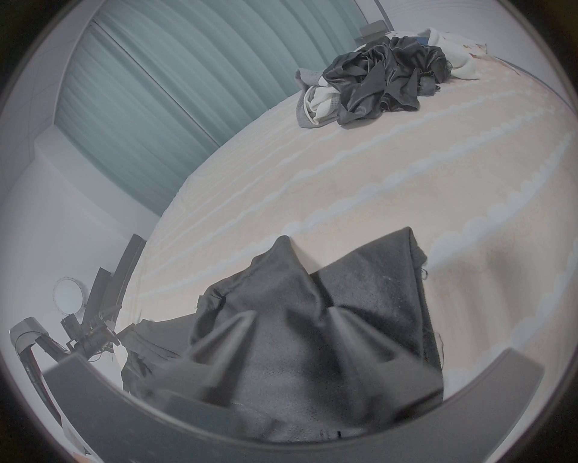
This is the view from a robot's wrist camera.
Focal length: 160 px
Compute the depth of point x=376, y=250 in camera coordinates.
3.9 in
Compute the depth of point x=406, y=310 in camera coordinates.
2.8 in
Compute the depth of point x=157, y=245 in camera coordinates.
21.1 in
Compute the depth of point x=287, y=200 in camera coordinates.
7.7 in
